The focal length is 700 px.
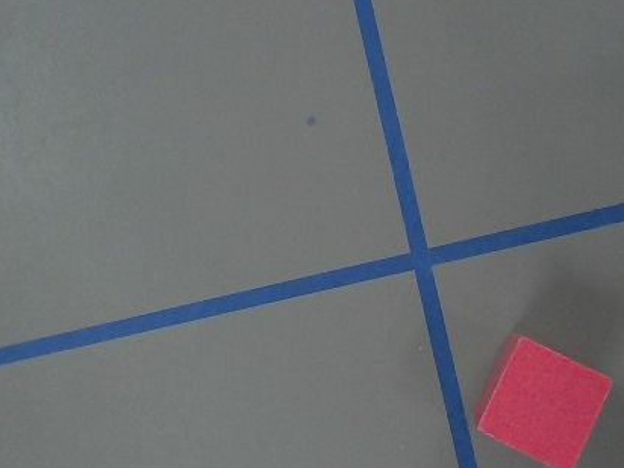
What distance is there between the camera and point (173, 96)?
1.414ft

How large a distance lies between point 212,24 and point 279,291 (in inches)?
6.43

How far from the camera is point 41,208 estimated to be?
43.9 cm

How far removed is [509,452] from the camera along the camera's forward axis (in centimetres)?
38.0

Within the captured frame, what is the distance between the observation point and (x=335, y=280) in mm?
405

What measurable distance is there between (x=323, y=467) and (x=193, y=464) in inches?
3.01

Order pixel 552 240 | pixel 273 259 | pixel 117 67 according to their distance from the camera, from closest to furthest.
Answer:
pixel 552 240
pixel 273 259
pixel 117 67

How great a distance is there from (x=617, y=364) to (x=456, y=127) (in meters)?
0.160

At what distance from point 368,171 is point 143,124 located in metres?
0.138

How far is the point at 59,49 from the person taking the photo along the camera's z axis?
446mm

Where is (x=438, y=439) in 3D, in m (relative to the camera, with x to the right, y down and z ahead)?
(0.071, 0.116, 0.387)

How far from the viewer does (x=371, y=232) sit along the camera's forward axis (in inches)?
15.90

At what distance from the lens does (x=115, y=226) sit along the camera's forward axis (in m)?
0.430

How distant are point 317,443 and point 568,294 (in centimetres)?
16.6

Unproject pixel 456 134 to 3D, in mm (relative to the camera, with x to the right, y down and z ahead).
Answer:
(83, -57, 400)

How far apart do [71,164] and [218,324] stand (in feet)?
0.433

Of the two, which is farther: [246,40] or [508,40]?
[246,40]

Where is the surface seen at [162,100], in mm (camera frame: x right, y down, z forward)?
(-88, -79, 432)

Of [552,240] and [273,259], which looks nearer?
[552,240]

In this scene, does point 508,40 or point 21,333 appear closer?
point 508,40

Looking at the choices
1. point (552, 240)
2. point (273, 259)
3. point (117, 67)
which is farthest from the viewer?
point (117, 67)

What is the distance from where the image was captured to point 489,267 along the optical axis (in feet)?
1.281

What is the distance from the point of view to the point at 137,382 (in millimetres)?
419
